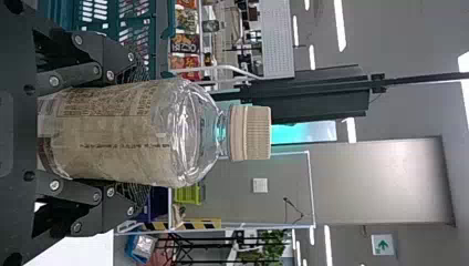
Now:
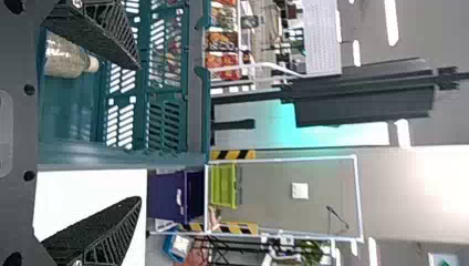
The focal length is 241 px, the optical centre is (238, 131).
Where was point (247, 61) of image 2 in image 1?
[208, 63]
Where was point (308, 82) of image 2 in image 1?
[265, 84]
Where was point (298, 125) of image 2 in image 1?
hidden
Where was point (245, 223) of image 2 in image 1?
[209, 219]
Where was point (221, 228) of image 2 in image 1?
[185, 225]
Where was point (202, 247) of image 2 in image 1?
[167, 247]
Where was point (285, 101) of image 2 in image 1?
[245, 101]
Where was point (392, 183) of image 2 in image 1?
[339, 174]
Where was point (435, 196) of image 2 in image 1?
[373, 184]
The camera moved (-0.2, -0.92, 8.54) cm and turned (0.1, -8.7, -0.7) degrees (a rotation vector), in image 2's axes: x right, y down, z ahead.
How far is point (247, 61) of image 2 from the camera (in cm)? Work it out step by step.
Same point in image 1: (208, 63)
Lens distortion: small
With the camera's turn undone = (208, 63) rotated by (-0.1, 8.7, 0.7) degrees = (246, 64)
Shift in y = 64 − 61 = 3 px, too small to triangulate
Depth by eye ≈ 134.5 cm
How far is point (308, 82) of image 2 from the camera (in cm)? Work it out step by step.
Same point in image 1: (265, 84)
Lens distortion: small
With the camera's turn undone = (265, 84) rotated by (-0.1, 8.7, 0.7) degrees = (304, 84)
Shift in x = 304 − 308 = -4 px, too small to triangulate
Depth by eye ≈ 141.1 cm
